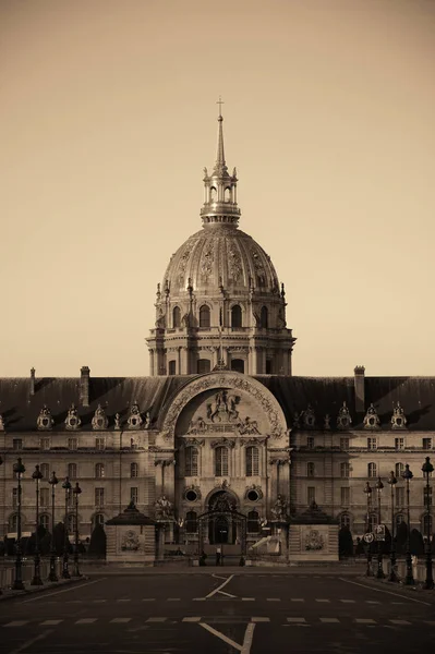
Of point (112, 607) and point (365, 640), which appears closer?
point (365, 640)

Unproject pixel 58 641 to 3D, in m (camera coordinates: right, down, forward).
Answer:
(-4.20, 8.29, 57.66)

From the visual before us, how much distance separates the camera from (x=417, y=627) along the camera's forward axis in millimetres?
63031

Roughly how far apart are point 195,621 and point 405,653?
480 inches

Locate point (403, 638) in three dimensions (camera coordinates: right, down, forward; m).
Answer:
(5.00, 8.35, 58.66)

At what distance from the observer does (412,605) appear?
7638 cm

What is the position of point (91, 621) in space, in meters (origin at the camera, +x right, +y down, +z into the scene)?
(-3.80, 8.87, 65.81)

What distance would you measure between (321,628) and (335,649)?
761cm

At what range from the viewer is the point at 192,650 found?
54.3 meters

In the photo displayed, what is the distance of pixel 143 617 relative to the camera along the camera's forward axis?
6762 cm

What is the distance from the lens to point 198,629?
201ft

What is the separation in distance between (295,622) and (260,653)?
11.9m

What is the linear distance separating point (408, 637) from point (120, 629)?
27.6 feet

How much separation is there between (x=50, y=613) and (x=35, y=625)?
6708 millimetres

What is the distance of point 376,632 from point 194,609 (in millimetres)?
12491

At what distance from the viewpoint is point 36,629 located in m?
62.2

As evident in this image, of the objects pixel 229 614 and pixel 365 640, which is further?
pixel 229 614

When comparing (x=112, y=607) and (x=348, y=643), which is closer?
(x=348, y=643)

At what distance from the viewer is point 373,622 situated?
64.8m

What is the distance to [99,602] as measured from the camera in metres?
79.2

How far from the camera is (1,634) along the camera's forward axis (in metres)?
59.7
